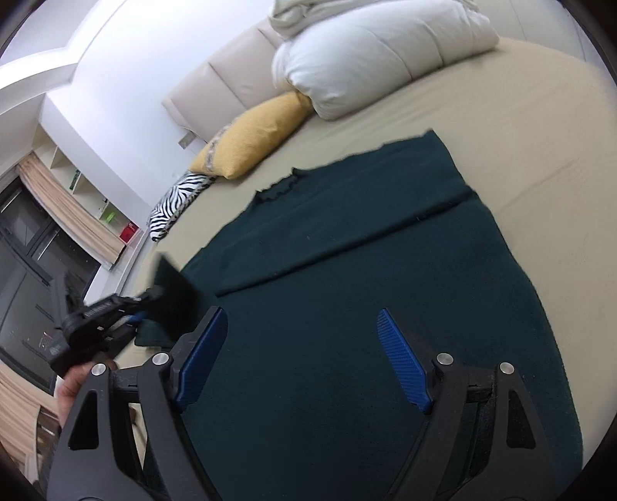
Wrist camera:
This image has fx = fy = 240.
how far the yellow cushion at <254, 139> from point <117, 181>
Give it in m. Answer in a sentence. That's roughly 1.981 m.
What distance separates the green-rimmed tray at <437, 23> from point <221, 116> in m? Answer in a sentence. This image doesn't seem to have a green-rimmed tray in it.
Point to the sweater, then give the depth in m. <366, 289>, 0.203 m
